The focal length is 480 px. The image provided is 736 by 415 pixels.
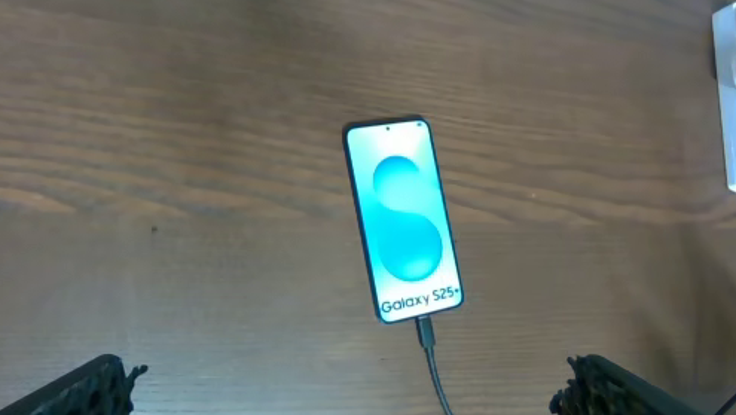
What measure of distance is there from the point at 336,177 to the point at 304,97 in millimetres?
69

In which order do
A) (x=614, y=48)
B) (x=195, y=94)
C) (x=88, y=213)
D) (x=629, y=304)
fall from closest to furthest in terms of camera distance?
1. (x=88, y=213)
2. (x=195, y=94)
3. (x=629, y=304)
4. (x=614, y=48)

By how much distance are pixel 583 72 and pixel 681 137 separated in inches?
5.30

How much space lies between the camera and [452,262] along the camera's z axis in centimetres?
39.8

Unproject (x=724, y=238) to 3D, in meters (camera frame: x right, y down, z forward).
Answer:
(0.372, 0.033, 0.518)

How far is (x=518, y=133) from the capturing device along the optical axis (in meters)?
0.447

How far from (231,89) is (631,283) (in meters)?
0.403

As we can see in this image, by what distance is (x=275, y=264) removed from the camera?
14.10 inches

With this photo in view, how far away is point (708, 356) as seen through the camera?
0.489 metres

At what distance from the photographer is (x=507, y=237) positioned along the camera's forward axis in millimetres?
429

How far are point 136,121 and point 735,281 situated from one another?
1.941 ft

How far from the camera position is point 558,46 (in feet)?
1.562

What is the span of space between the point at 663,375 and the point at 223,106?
469 millimetres

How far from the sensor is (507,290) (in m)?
0.422

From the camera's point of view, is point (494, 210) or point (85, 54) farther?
point (494, 210)

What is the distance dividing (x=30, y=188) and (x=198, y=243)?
11.5cm

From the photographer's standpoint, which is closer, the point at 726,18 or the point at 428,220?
the point at 428,220

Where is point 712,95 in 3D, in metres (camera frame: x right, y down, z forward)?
(0.375, -0.122, 0.541)

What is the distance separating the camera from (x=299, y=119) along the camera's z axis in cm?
37.9

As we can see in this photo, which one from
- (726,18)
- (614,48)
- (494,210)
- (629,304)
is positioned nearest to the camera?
(494,210)

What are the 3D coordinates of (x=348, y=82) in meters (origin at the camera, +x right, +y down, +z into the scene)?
(-0.016, -0.102, 0.397)

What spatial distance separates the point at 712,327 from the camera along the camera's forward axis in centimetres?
49.6

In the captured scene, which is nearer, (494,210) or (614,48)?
(494,210)
